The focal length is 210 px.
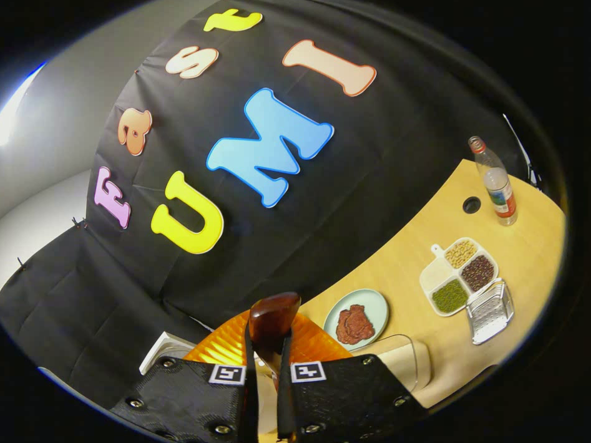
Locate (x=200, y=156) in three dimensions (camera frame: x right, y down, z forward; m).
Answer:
(-0.321, -0.258, 0.604)

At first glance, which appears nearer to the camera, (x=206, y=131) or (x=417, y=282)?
(x=417, y=282)

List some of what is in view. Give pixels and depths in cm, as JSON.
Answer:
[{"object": "wooden spoon", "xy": [273, 319], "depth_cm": 8.1}]

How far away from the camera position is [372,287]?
517 millimetres

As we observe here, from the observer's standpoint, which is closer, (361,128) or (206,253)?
(361,128)

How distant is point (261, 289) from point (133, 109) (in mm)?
1078

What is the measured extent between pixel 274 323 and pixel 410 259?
0.507m

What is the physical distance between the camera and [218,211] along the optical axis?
67.1 centimetres

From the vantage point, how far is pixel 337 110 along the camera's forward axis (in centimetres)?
52.4

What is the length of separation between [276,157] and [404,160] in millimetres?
421

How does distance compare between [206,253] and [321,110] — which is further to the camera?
[206,253]

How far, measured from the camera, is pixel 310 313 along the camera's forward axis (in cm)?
65.3

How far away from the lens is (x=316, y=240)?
69.5 centimetres

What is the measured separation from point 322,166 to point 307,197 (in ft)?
0.405

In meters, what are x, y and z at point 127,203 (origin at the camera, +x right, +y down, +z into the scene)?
(-0.757, -0.103, 0.677)

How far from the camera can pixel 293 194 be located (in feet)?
2.109

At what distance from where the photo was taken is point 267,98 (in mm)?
524

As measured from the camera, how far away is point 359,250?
0.697 meters
